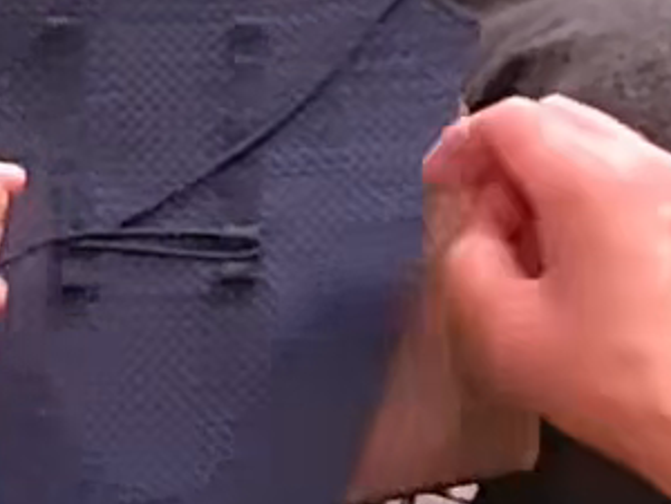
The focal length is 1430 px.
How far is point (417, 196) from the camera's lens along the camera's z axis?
1.565 feet

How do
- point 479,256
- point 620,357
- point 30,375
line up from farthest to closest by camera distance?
point 30,375 → point 479,256 → point 620,357

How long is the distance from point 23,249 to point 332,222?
101 millimetres

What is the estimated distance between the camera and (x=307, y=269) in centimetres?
47.0

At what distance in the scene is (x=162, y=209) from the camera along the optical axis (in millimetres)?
473

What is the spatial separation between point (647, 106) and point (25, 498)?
234 millimetres

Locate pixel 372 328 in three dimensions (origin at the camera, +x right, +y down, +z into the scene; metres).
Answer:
(0.012, 0.025, 0.472)

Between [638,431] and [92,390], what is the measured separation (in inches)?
7.11

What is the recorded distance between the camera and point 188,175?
47.6cm

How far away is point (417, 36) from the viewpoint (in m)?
0.488

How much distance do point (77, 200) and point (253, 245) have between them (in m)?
0.060

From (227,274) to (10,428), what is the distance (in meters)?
0.086

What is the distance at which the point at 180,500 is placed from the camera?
46.1 centimetres

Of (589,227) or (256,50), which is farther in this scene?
(256,50)

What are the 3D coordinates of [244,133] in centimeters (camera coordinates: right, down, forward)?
(-3.0, -4.0, 47.9)

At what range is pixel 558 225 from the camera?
388 mm

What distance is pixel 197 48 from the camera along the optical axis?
483mm

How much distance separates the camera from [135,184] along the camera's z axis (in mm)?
473

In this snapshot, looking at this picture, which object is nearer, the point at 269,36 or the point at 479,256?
the point at 479,256

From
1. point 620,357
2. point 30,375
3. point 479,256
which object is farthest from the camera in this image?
point 30,375

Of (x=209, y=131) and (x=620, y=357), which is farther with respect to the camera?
(x=209, y=131)

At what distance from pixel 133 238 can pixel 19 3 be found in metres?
0.090

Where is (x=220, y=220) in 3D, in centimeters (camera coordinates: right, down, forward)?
(-3.8, -1.0, 47.3)
